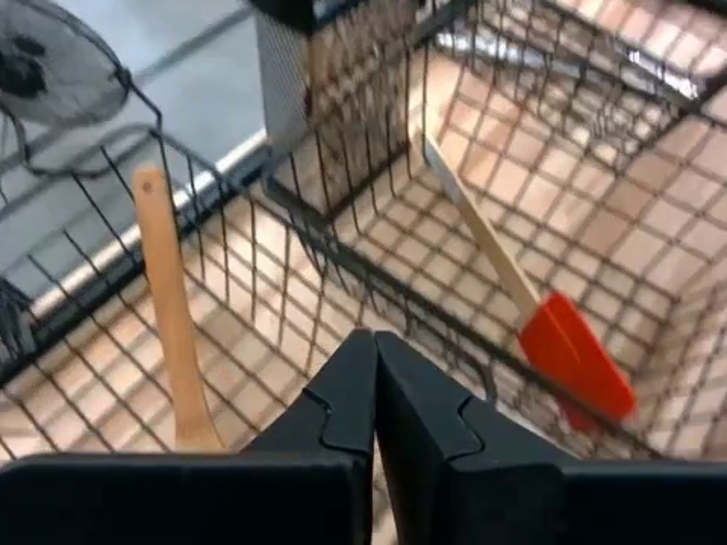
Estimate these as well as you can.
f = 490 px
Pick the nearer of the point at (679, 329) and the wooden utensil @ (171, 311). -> the wooden utensil @ (171, 311)
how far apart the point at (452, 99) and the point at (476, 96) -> ~0.030m
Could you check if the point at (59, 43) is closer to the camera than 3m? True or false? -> true
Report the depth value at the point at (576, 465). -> ~0.036m
